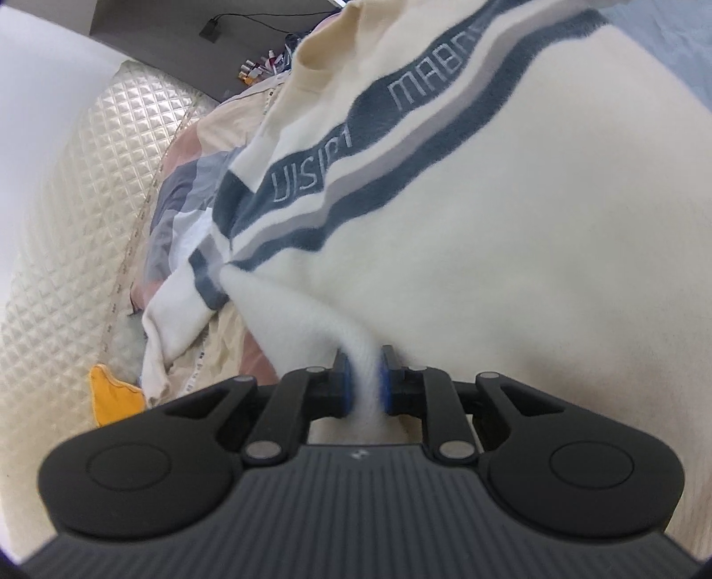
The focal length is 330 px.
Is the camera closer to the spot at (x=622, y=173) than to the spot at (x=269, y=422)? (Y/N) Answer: N
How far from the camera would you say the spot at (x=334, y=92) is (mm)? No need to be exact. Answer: about 408 mm
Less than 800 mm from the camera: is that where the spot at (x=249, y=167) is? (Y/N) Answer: Y
